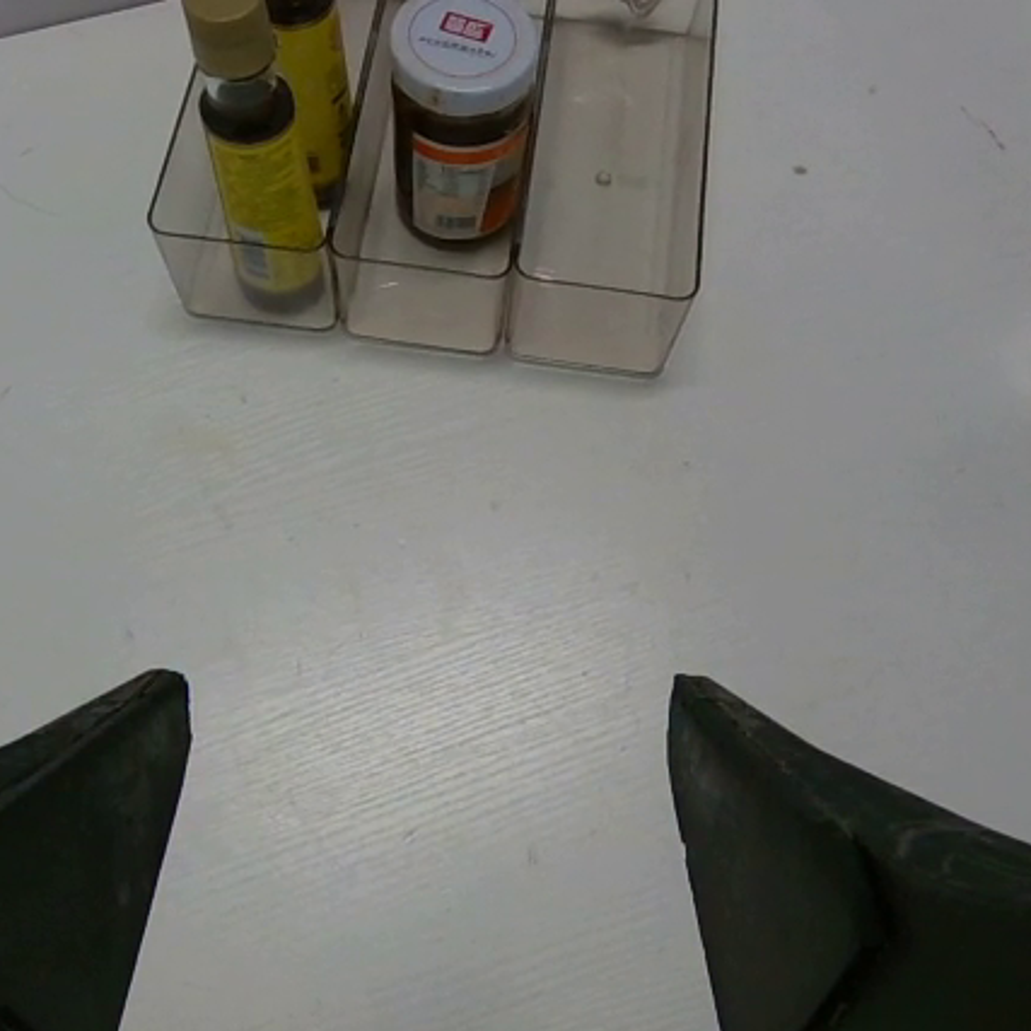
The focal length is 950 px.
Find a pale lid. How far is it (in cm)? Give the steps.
Position in the image: (467, 54)
Edge pixels: (392, 59), (537, 59)
Size in the image = 537 - 392 = 145 px
Actual size ≈ 6.0 cm
Depth = focal length · actual size / size in the image = 950 · 6.0 / 145 = 39.3 cm
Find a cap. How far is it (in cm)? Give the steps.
Position in the image: (242, 54)
Edge pixels: (191, 39), (274, 39)
Size in the image = 274 - 191 = 83 px
Actual size ≈ 2.8 cm
Depth = focal length · actual size / size in the image = 950 · 2.8 / 83 = 32.0 cm
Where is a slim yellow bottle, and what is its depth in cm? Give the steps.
Position in the image: (247, 109)
Edge pixels: (213, 162), (300, 142)
Size in the image = √((300 - 213)² + (162 - 142)²) = 89 px
Actual size ≈ 3.5 cm
Depth = focal length · actual size / size in the image = 950 · 3.5 / 89 = 37.4 cm
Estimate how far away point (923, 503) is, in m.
0.431
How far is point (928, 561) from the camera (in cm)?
42.1
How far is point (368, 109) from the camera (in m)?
0.479
